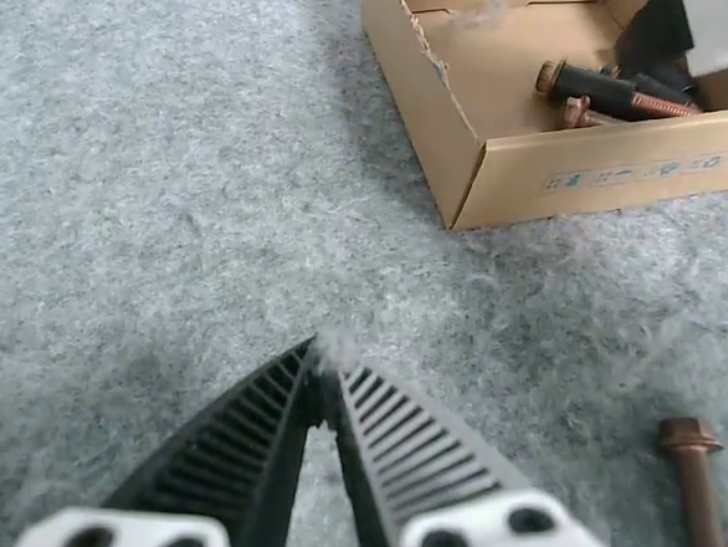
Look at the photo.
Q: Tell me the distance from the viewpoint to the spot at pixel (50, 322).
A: ~19.1 cm.
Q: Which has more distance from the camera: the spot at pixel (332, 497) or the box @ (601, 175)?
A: The box @ (601, 175).
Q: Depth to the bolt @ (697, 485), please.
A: ~17.7 cm.
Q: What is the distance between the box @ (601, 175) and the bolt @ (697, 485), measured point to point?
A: ~11.2 cm.
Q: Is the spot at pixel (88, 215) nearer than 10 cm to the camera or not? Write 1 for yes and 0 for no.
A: 0
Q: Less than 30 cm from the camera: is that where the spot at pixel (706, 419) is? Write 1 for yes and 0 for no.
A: 1
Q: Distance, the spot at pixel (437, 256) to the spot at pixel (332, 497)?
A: ~9.8 cm.
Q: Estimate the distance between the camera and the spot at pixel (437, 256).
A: ~22.2 cm.
